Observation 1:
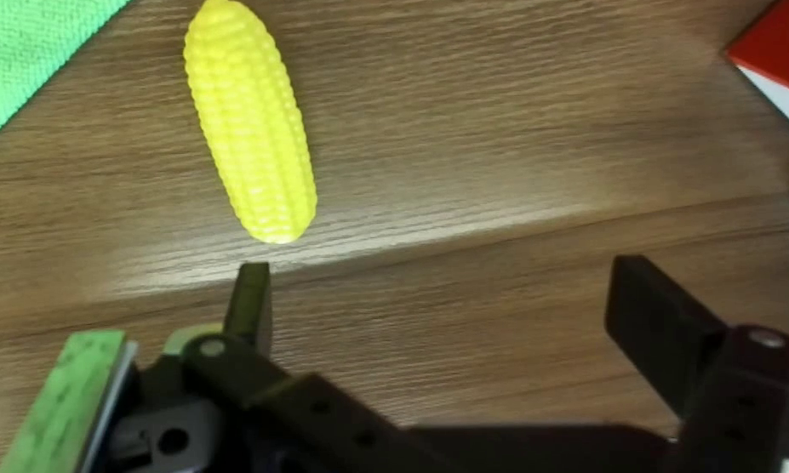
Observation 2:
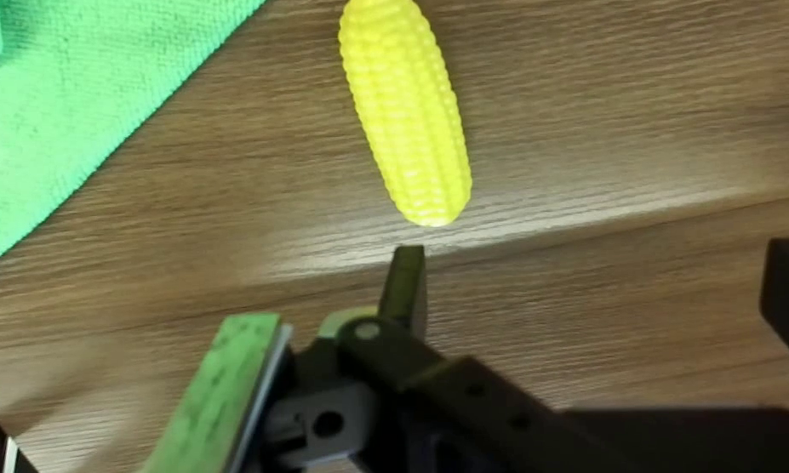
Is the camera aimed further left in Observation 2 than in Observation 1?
Yes
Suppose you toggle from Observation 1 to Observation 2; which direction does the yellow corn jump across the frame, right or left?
Right
